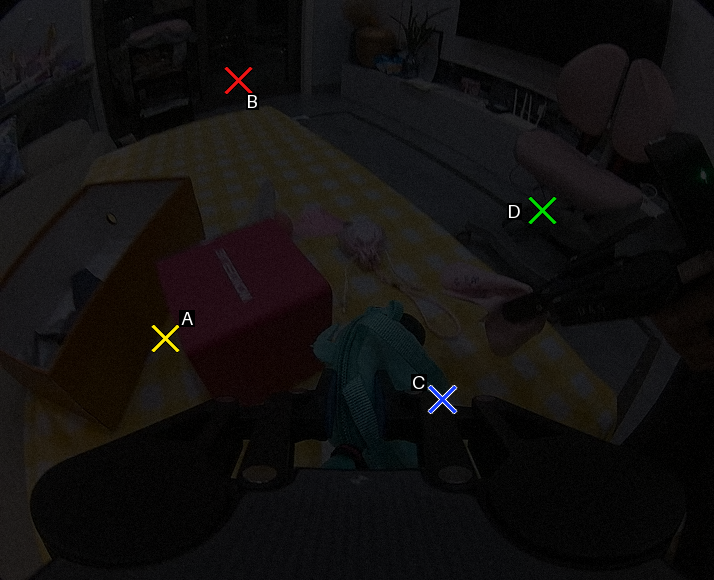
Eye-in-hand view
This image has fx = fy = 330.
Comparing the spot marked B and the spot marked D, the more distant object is the spot marked B.
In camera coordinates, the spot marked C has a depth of 3.8 in.
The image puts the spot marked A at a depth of 13.3 in.
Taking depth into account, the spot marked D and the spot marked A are 53.6 in apart.
